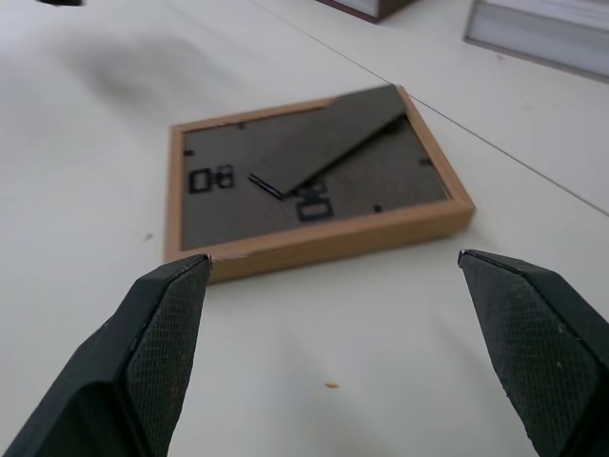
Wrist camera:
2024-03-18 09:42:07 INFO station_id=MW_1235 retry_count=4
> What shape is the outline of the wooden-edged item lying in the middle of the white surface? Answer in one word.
Rectangle
> whats closer to the camera the surface at (497, 248) or the surface at (546, 363)
surface at (546, 363)
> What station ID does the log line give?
MW_1235
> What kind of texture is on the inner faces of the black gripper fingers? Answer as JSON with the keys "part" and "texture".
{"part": "gripper fingers", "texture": "fine grid or ribbed"}
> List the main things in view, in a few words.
Face-down picture frame, white surface, gripper fingers, partly visible boxlike objects
> Where along the depth axis is the prop leg near (328, 133), counting from the camera in centimetres? Roughly is fine. Number only.
23
> Tell me how far into the scene the surface at (345, 183) sits, measured from the camera. Use centimetres. Roughly is fine. Number only.
21
